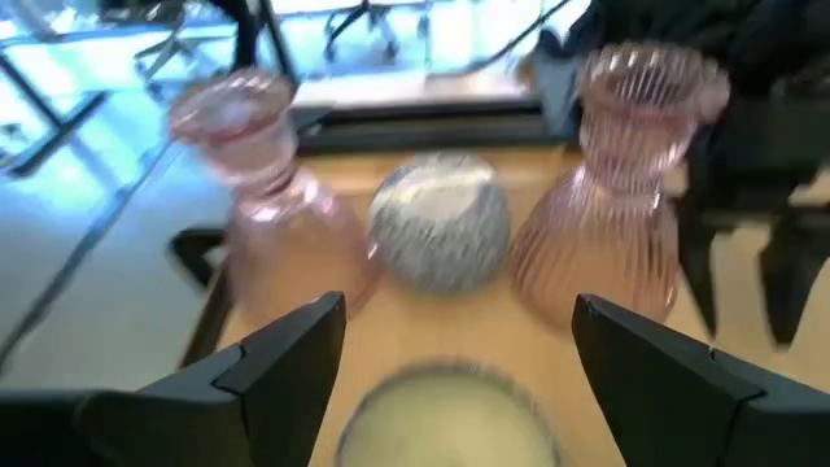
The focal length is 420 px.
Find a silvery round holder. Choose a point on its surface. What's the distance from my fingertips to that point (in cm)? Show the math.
Where the fingertips would meet: at (457, 311), depth ≈ 11.0 cm
Silvery round holder: at (441, 234), depth ≈ 15.8 cm
Ahead = object depth - fingertip depth = 15.8 - 11.0 = 4.8 cm
Right of the fingertips ≈ -0.2 cm
Down from the fingertips ≈ -2.1 cm
Distance = sqrt(ahead^2 + right^2 + down^2) = sqrt(4.8^2 + (-0.2)^2 + (-2.1)^2) = 5.2 cm
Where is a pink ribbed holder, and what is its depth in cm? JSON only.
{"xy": [623, 195], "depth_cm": 13.6}
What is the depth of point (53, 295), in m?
1.508
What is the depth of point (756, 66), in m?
0.269
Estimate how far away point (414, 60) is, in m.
2.406
